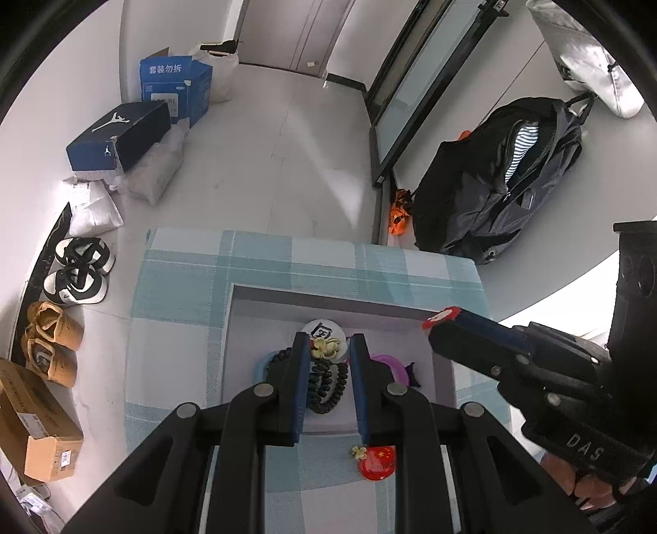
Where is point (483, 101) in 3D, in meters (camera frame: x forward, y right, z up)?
(0.497, 0.460, 0.526)

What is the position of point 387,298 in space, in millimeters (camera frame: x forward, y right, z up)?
(271, 65, -21)

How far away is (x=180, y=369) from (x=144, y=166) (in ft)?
2.480

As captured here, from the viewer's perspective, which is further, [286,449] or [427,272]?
[427,272]

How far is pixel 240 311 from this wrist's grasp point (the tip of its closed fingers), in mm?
98

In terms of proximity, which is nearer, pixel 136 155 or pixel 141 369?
pixel 141 369

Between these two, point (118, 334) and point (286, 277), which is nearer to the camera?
point (286, 277)

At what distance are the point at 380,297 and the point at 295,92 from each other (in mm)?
1721

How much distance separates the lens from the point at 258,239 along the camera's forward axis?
24.9 cm

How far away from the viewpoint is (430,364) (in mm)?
210

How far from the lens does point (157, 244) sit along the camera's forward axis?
0.685 ft

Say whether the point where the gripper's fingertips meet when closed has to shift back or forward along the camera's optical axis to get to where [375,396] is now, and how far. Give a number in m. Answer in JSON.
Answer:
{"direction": "back", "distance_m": 0.055}

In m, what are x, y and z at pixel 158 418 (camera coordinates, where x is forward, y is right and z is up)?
(0.145, -0.135, -0.111)

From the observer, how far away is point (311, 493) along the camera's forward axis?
157 millimetres

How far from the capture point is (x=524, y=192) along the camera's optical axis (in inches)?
12.93

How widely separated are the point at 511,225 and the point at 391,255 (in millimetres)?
303

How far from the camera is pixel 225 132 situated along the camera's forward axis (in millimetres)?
951

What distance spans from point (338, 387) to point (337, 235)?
0.713 m

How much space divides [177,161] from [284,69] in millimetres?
1636

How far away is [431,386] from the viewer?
20.1 cm

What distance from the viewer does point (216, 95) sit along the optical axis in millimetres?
984

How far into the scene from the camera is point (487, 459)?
43mm

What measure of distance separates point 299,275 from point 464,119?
75.0cm

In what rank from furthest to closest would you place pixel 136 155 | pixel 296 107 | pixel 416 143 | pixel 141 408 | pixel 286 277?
pixel 296 107, pixel 416 143, pixel 136 155, pixel 286 277, pixel 141 408

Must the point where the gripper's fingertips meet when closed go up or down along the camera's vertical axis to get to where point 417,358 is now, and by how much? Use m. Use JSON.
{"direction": "down", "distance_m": 0.043}

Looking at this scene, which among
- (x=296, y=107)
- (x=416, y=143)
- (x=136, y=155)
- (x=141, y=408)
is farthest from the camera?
(x=296, y=107)

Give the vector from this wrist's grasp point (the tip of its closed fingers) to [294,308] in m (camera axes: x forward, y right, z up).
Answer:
(0.065, -0.026, 0.012)
